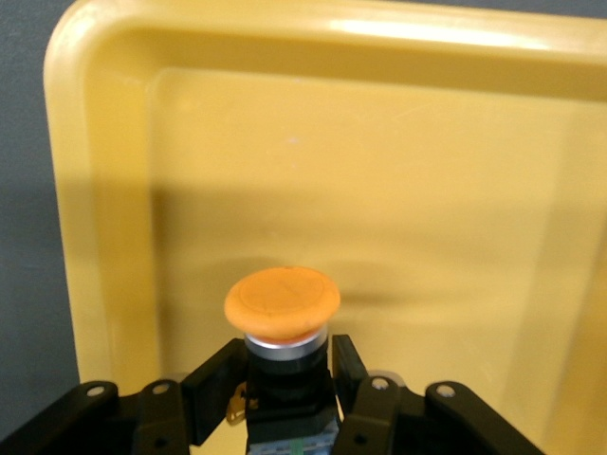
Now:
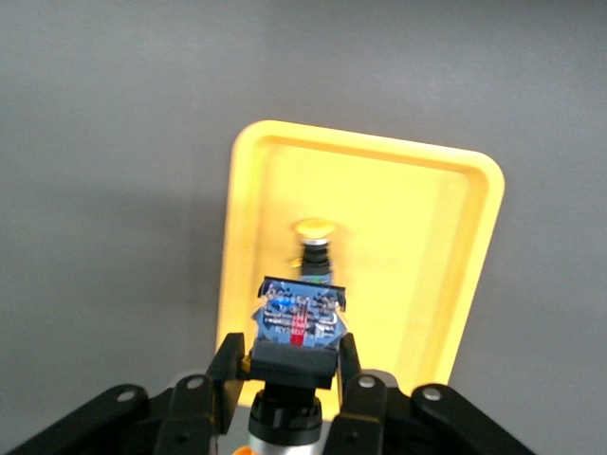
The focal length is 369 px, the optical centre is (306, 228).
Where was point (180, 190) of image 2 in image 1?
out of view
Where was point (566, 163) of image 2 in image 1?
out of view
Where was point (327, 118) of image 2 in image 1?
out of view
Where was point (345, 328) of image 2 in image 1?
moved
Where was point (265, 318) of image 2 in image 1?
moved
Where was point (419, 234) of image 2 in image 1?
[520, 253]
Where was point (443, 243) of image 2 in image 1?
[571, 267]
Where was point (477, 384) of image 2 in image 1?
out of view
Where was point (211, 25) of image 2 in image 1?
out of view
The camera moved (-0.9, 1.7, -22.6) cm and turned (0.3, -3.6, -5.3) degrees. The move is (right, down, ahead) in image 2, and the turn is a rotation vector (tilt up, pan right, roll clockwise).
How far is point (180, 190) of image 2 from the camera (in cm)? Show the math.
Same point in image 1: out of view, so can't triangulate
Estimated depth ≈ 40.7 cm
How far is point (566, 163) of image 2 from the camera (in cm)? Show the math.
Same point in image 1: out of view, so can't triangulate
Estimated depth ≈ 36.7 cm
